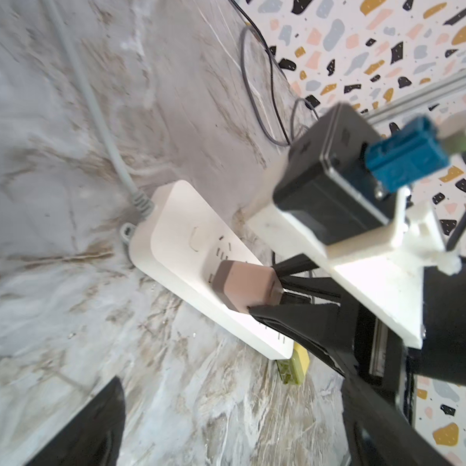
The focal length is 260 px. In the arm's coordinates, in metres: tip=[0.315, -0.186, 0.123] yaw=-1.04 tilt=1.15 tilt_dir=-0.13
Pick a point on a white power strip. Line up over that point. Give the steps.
White power strip: at (181, 243)
Spot straight below the gripper: (84, 371)
Offset right in the image ≈ 0.042 m
Offset up in the image ≈ 0.081 m
Image right, in the arm's axes = (cos(yaw), sin(yaw)) = (cos(-1.04), sin(-1.04)) = (0.506, -0.862)
Image up, in the arm's axes = (-sin(yaw), cos(yaw)) = (0.862, 0.506)
Move = offset right · image right + offset up · image up = 0.042 · (0.506, -0.862) + 0.081 · (0.862, 0.506) = (0.091, 0.005) m
Target = tip + move = (0.315, -0.186) + (0.091, 0.005) = (0.406, -0.181) m
Length of the move = √(0.091² + 0.005²) = 0.091 m
Lined up before moving (within 0.02 m)? 0.091 ≥ 0.02, so no
